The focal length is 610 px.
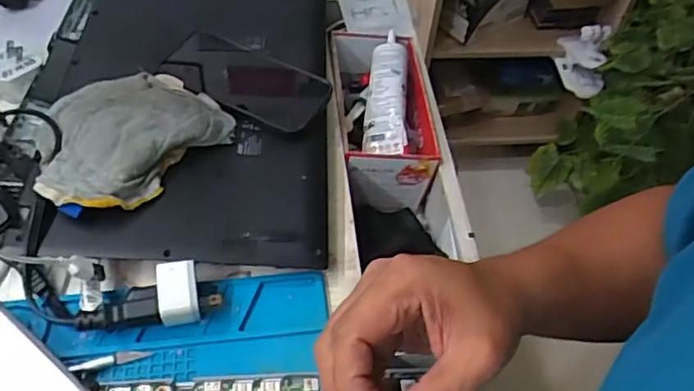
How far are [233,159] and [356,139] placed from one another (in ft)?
0.560

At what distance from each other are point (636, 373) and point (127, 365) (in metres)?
0.318

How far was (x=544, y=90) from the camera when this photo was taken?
1.433 meters

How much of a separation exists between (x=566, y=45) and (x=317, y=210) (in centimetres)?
92.1

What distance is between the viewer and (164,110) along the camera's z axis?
0.507 m

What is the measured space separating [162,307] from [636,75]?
103.2cm

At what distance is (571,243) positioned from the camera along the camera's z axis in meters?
0.421

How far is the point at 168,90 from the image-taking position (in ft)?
1.735

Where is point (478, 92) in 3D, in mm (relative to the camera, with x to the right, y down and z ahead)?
(293, -229, 1360)

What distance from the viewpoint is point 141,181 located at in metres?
0.465

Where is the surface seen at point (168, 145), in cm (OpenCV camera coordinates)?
(-13.8, -3.9, 47.5)

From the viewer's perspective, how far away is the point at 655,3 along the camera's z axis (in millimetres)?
1069

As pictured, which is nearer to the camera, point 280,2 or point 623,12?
point 280,2

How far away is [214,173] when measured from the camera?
48.9cm

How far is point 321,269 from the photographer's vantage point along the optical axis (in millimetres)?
462

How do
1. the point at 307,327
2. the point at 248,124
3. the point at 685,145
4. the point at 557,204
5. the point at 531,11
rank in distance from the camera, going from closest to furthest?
the point at 307,327
the point at 248,124
the point at 685,145
the point at 531,11
the point at 557,204

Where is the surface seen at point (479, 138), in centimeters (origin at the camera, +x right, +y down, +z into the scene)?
(32.0, -13.8, 147.8)

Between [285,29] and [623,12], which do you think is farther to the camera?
[623,12]

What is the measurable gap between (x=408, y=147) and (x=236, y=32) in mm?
247

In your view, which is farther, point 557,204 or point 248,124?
point 557,204

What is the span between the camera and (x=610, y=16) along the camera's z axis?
1.227 meters

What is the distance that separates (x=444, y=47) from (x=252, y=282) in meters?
0.875

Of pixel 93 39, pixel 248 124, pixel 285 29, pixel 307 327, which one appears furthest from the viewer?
pixel 285 29
